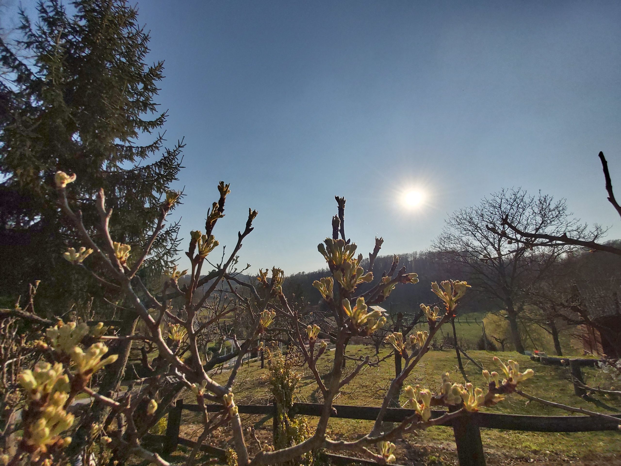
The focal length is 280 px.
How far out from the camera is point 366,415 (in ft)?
13.1

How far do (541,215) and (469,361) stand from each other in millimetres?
10712

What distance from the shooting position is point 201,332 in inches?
240

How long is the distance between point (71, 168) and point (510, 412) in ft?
41.4

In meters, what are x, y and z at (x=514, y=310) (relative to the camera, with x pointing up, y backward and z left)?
(-4.97, -17.89, -13.10)

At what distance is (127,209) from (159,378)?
25.5 feet

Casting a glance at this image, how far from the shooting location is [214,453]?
445cm

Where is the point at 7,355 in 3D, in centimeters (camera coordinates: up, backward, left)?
(-157, -358, 389)

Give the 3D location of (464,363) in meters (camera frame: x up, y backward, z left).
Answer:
(-5.60, -11.91, -6.60)

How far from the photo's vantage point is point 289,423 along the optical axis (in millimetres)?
3842

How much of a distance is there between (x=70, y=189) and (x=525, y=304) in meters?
21.7

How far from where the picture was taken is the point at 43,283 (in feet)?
22.8

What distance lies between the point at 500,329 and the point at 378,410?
77.3ft

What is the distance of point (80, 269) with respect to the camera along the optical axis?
7074 mm

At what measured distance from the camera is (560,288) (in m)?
15.7

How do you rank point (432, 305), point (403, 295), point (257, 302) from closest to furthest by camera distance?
1. point (257, 302)
2. point (432, 305)
3. point (403, 295)

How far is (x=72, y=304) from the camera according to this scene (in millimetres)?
7160

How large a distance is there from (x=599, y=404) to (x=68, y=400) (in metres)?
10.4

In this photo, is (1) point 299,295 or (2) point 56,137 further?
(1) point 299,295

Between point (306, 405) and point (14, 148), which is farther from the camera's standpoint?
point (14, 148)

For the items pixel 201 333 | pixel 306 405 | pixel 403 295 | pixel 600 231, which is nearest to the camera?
pixel 306 405

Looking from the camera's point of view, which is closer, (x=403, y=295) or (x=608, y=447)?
(x=608, y=447)

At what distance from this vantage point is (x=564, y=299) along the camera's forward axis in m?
10.0
